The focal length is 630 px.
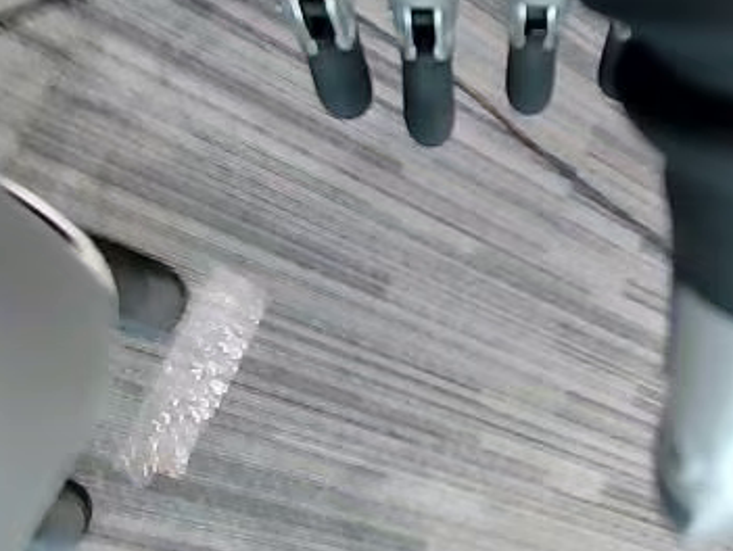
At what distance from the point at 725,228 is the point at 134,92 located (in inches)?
22.10

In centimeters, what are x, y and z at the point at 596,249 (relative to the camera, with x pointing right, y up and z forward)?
(26.1, 2.9, 68.3)

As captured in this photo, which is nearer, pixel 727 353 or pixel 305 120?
pixel 727 353

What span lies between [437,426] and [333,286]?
179mm

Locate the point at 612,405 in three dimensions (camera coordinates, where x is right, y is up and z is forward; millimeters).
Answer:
(282, -151, 694)

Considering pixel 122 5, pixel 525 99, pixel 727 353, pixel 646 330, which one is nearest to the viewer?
pixel 727 353

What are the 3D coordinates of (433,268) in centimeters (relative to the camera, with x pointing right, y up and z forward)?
(6.9, 0.8, 64.0)

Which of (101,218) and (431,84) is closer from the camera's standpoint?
(431,84)

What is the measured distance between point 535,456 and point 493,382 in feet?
0.318

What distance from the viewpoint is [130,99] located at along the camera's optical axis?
569mm

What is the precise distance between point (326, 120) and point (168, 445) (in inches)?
12.53

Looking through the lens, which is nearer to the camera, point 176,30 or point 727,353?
point 727,353

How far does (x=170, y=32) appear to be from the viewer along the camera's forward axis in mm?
574

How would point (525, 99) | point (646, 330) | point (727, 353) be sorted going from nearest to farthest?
point (727, 353) → point (525, 99) → point (646, 330)

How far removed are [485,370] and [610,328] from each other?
16.2 centimetres

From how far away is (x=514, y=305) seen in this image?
0.661 m

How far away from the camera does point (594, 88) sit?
0.680m

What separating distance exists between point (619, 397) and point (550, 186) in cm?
25.7

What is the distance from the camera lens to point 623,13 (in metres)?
0.065

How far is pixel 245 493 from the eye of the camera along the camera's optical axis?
2.017ft

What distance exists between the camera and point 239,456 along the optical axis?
2.004 ft

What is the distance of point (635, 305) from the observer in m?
0.697

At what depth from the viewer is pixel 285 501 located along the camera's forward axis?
622mm
